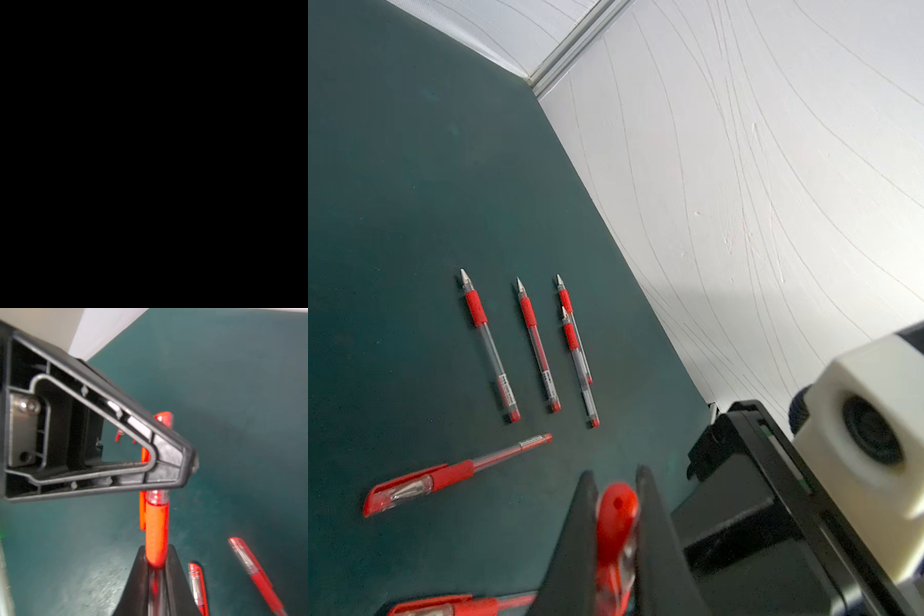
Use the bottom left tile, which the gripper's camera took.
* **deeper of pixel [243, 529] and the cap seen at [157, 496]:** pixel [243, 529]
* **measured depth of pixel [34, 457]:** 8 centimetres
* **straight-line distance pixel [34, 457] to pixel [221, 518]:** 21 centimetres
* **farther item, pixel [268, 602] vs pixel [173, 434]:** pixel [268, 602]
